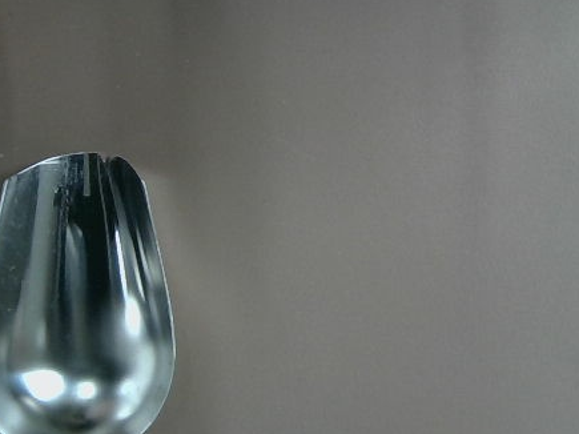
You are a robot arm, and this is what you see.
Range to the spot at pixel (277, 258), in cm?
33.1 cm.
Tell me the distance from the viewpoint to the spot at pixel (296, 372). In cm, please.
34.0 cm.
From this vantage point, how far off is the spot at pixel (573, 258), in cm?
32.9 cm.
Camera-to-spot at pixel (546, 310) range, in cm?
33.4 cm.
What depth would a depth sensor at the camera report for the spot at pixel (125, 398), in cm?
30.8 cm.
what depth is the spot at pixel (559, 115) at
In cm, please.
31.7 cm.
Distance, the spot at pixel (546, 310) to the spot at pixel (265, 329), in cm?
15.3 cm.
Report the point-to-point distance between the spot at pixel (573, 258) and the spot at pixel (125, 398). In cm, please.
24.3 cm.
